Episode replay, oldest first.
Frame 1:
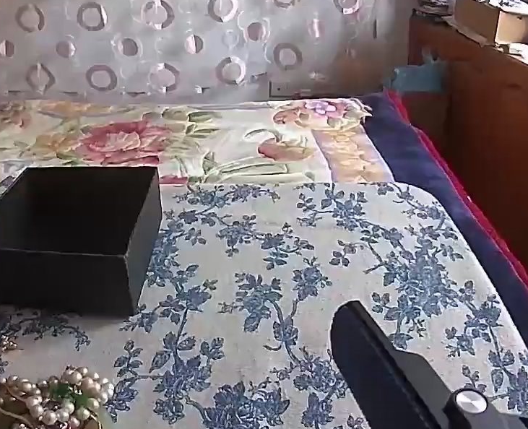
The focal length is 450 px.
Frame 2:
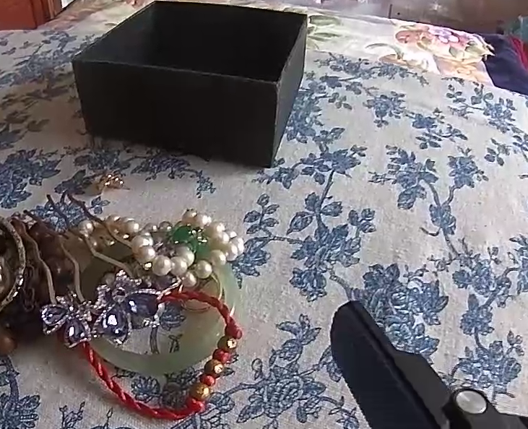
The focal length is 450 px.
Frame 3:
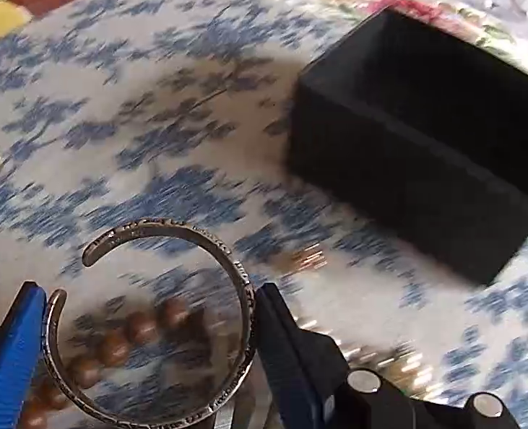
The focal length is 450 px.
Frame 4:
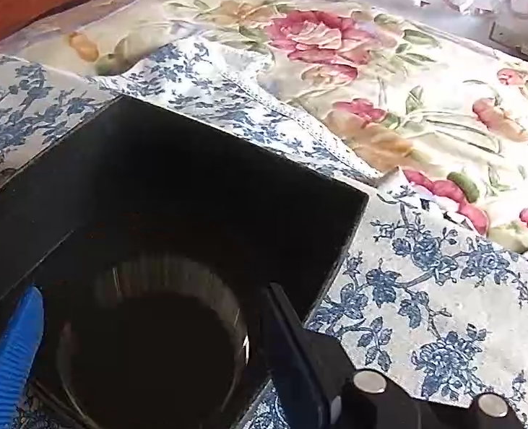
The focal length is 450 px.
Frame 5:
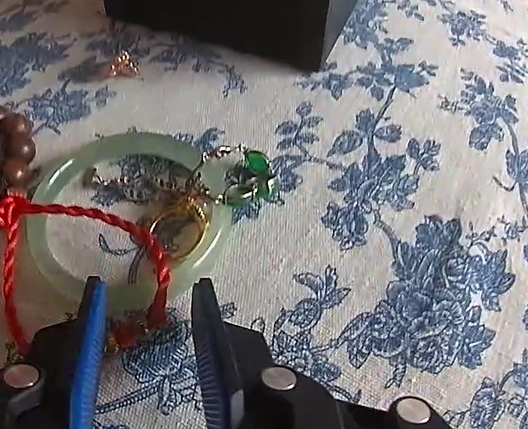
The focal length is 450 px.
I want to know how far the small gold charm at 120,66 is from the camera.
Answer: It's about 0.19 m away.
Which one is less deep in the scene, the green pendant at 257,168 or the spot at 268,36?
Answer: The green pendant at 257,168 is closer.
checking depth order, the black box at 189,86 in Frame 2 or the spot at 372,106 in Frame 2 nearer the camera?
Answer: The black box at 189,86 in Frame 2, it seems.
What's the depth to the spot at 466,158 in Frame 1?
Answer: Depth: 1.72 m.
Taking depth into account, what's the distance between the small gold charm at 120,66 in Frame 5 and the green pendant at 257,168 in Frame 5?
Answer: It comes to 0.09 m.
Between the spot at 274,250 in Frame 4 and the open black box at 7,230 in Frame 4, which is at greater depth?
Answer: I'd go with the spot at 274,250 in Frame 4.
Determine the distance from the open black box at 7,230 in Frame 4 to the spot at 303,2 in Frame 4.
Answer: I'd say 1.15 m.
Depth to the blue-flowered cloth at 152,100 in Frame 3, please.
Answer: Its depth is about 0.27 m.
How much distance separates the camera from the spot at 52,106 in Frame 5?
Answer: Estimated at 0.18 m.
